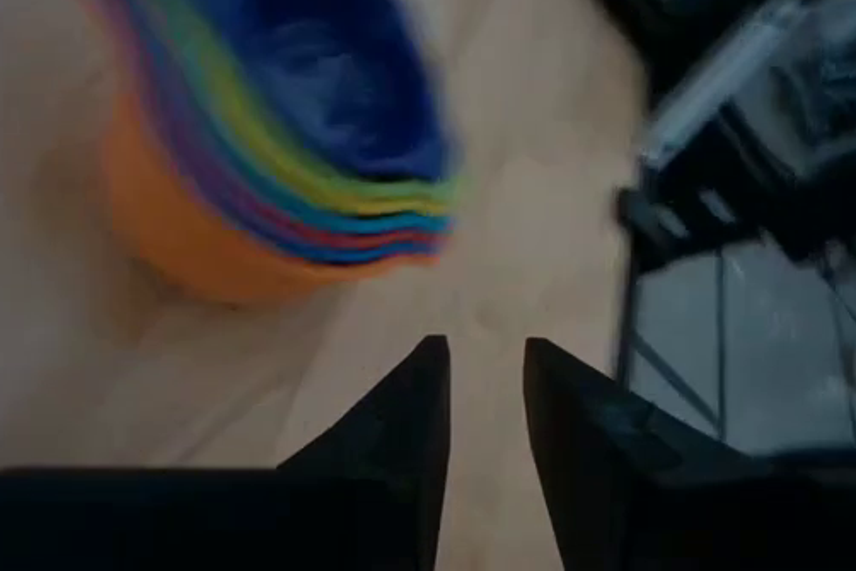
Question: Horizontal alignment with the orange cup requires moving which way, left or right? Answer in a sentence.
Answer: To grasp the orange cup, the jaws have to slide left.

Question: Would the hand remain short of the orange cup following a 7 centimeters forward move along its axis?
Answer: No.

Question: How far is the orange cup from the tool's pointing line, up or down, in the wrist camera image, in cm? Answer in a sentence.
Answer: To line the gripper up with the orange cup in its own frame, it must move 1.8 centimeters up.

